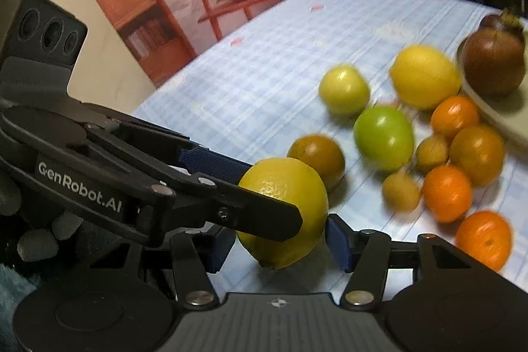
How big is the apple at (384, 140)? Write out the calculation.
Physical size ~ 4.6 cm
Edge pixels: (384, 106), (384, 171)
Size in pixels = 171 - 106 = 65 px
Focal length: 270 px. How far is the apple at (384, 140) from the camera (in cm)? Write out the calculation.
Distance = focal length * physical size / size in pixels = 270 * 4.6 / 65 = 19.1 cm
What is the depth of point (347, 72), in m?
0.22
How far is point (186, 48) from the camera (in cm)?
86.3
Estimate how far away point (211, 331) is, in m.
0.04
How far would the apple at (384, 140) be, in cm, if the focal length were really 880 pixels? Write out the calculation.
Distance = focal length * physical size / size in pixels = 880 * 4.6 / 65 = 62.3 cm
